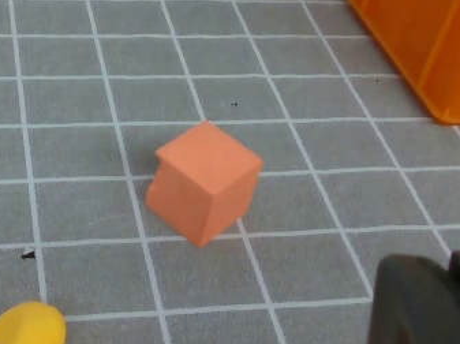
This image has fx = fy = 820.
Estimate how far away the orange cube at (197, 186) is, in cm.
40.6
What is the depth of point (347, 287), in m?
0.40
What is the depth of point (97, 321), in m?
0.37
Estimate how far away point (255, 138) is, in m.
0.48
